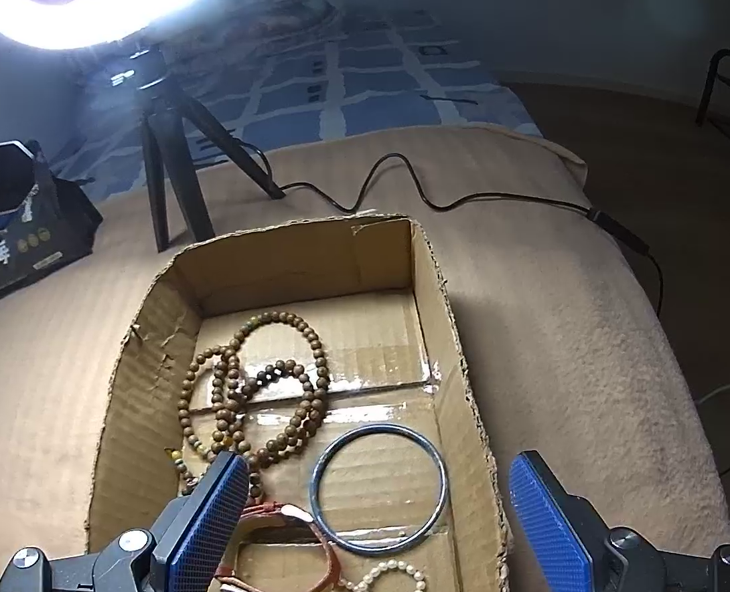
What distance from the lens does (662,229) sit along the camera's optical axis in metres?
0.769

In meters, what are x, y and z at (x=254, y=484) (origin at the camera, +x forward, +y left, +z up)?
(0.194, 0.059, -0.098)

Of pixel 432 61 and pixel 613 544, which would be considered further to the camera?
pixel 432 61

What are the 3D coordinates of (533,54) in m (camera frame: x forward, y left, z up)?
(1.280, -0.620, 0.943)

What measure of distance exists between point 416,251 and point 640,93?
5.750 feet

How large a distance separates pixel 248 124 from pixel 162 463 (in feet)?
1.675

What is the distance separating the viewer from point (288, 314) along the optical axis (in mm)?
267

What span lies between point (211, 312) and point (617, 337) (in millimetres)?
283

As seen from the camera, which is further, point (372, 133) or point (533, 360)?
point (372, 133)

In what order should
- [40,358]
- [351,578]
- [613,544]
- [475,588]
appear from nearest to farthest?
[613,544], [475,588], [351,578], [40,358]

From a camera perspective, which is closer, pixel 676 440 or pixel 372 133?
pixel 676 440

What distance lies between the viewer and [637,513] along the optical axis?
16.1cm

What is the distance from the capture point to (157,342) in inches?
9.08

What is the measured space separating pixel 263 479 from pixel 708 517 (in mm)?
262

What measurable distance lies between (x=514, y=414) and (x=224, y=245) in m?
0.202

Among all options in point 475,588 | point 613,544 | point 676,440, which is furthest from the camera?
point 676,440

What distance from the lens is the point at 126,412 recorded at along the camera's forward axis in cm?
18.8

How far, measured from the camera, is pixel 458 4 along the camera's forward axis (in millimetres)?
1163

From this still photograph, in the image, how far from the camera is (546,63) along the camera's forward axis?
51.08 inches

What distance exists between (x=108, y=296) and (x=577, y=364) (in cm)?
39.4

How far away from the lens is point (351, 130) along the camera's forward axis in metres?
0.486

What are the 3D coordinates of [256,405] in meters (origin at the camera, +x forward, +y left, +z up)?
(0.230, 0.064, -0.063)

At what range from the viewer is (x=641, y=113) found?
1173 mm
